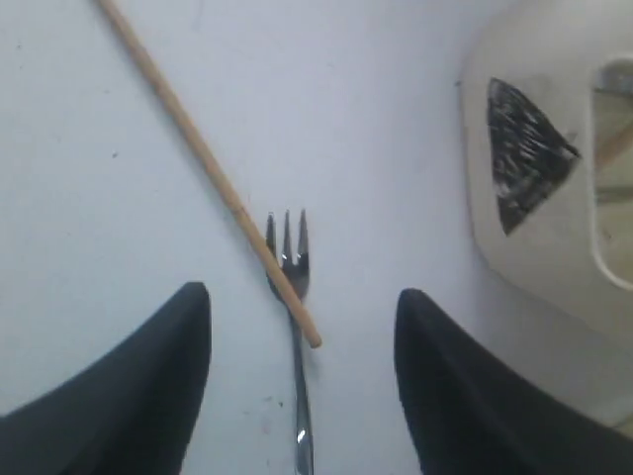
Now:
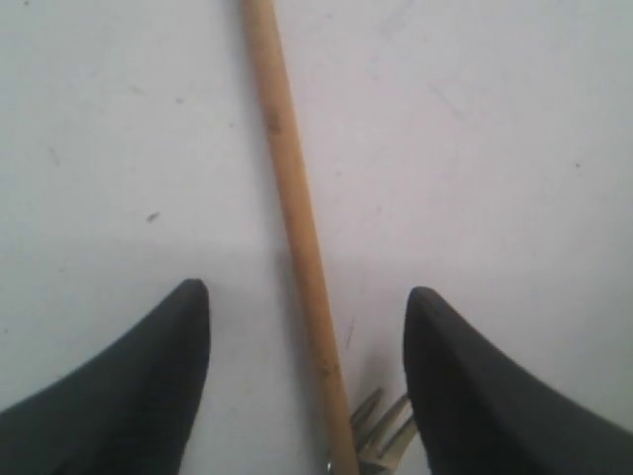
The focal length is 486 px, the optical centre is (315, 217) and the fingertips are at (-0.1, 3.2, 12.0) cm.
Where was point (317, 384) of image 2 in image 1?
[237, 223]
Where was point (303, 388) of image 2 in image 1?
[237, 243]
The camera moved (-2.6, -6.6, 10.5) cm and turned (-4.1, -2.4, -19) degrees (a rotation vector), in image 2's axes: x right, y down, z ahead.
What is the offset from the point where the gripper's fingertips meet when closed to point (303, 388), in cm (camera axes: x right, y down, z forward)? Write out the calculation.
In image 1: (237, 243)
Lens distortion: small
With the camera's turn undone = (237, 243) rotated by (4.1, 2.4, 19) degrees = (259, 185)
Shift in y = 185 − 388 = -203 px
Pixels from centre = 185 − 217 = -32 px
Depth = (focal length × move down − pixels from centre × move ahead) / shift = (486 × (-6.6) − (-32) × 10.5) / (-203) = (-3207.6 − (-336)) / (-203) = -2871.6 / (-203) = 14.1 cm
Right of the camera = (x − centre x) × depth / focal length = (303 − 315) × 14.1 / 486 = -0.3 cm
Down from the camera = (y − centre y) × depth / focal length = (388 − 217) × 14.1 / 486 = 5.0 cm
Offset = (right, down, depth) − fingertips = (-0.3, 5.0, 14.1) − (-0.1, 3.2, 12.0) = (-0.2, 1.8, 2.1) cm
Between the fingers? no
